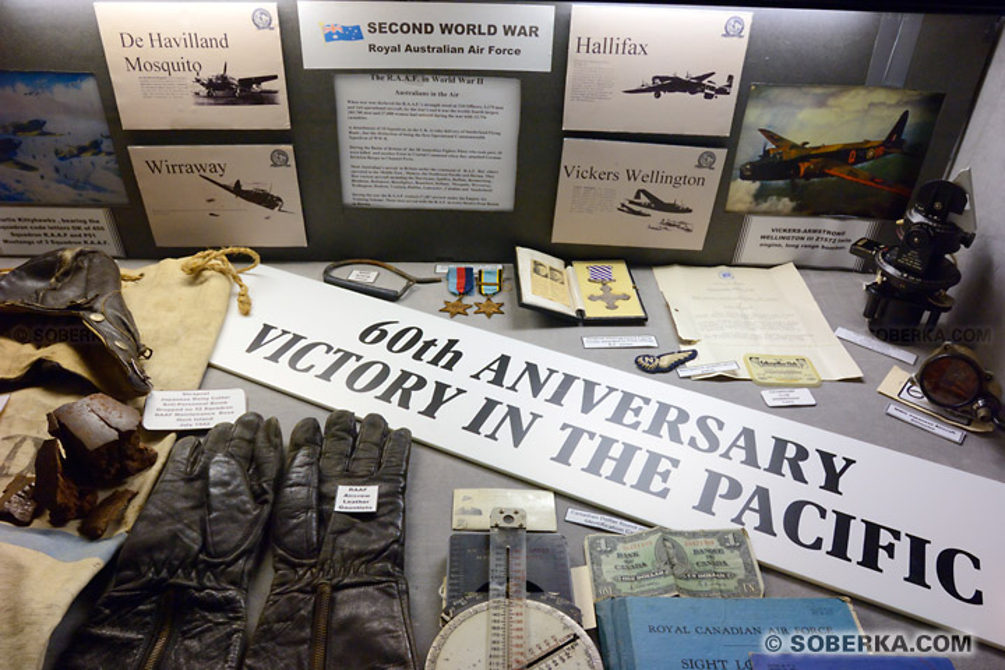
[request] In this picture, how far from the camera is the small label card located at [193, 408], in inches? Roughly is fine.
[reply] Around 29 in.
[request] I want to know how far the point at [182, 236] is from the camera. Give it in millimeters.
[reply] Around 923 mm.
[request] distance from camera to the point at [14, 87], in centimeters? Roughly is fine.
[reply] Around 82 cm.
